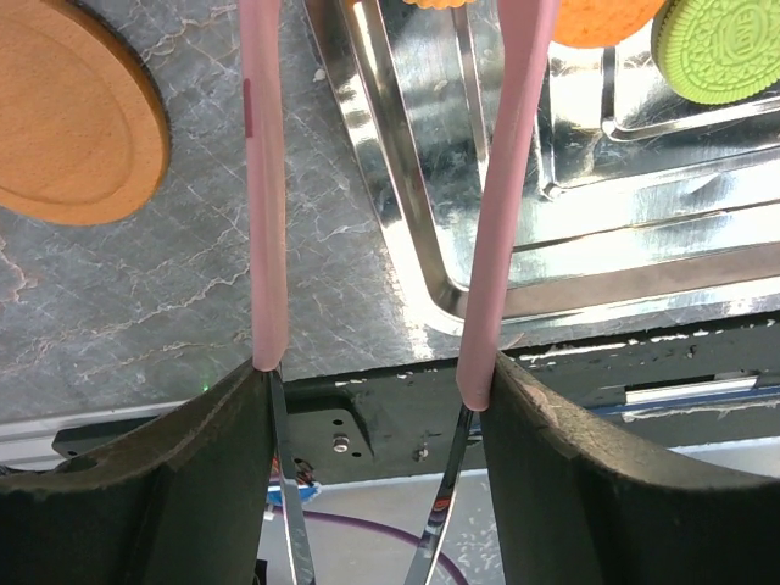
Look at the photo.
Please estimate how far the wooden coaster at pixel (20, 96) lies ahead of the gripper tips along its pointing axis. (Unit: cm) 8.0
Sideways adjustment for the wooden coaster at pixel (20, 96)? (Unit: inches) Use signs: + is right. -4.6
